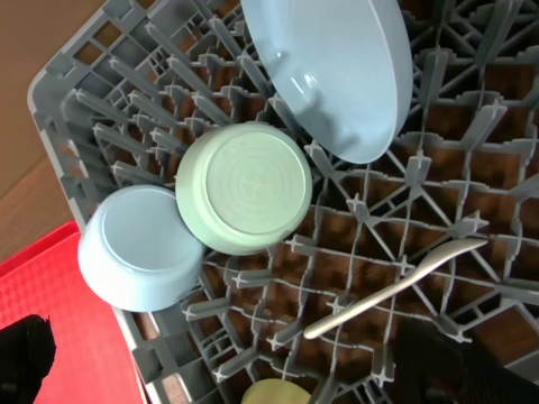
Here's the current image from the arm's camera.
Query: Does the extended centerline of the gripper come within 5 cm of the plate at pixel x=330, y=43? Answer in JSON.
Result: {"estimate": false}
